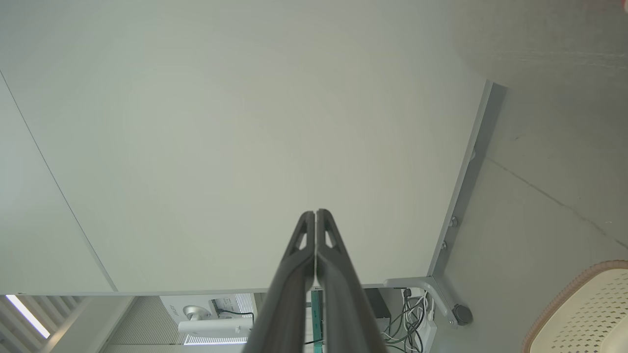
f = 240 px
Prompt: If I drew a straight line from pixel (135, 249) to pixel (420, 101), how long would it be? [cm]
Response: 96.0 cm

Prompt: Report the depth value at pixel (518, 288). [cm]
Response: 59.6 cm

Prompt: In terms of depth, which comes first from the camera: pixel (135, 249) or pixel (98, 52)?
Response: pixel (98, 52)

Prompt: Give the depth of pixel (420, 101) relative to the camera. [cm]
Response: 60.9 cm

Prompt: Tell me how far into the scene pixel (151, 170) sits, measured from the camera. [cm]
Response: 64.5 cm

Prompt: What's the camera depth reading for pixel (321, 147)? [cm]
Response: 65.4 cm

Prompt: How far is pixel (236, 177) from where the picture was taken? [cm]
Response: 67.9 cm

